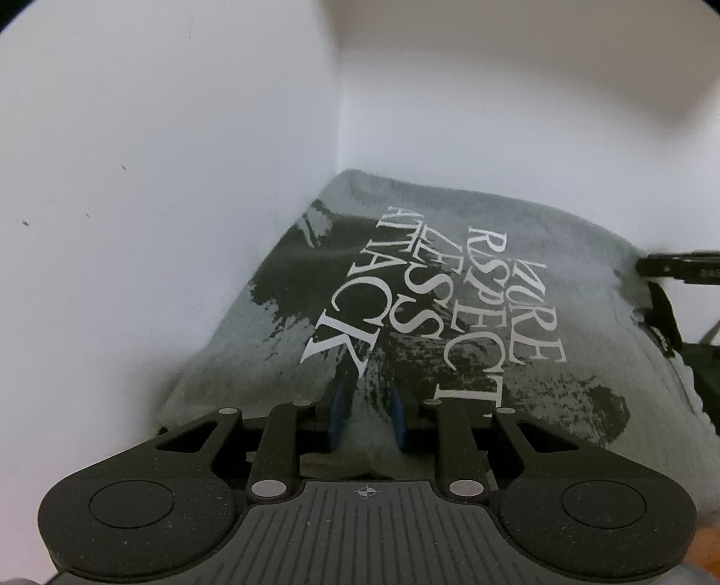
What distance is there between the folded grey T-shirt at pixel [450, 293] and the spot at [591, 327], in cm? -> 10.1 cm
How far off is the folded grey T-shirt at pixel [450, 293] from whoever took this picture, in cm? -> 20.8 cm
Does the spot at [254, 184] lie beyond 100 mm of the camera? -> yes
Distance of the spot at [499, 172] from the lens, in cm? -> 28.4 cm
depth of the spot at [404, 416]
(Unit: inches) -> 4.3 in
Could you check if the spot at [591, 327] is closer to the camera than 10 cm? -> no
